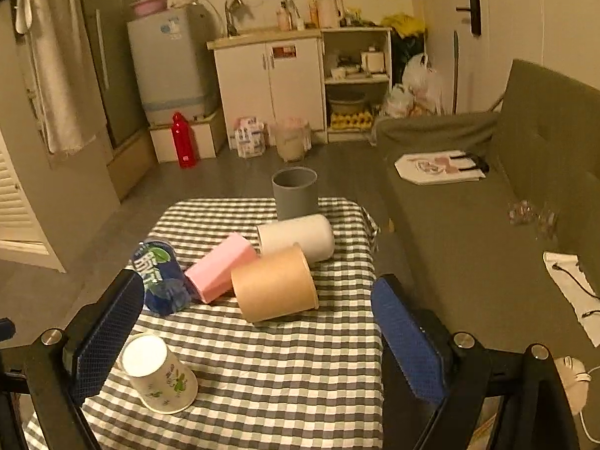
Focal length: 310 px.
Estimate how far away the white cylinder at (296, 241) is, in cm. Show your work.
Real size ≈ 10.4 cm
Opposite edges: (260, 249), (333, 235)
Size in pixels = √((333 - 260)² + (249 - 235)²) = 74 px
Depth = focal length · real size / size in pixels = 310 · 10.4 / 74 = 43.6 cm
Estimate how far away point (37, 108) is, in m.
1.075
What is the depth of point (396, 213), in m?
0.950
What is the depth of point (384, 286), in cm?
10.0
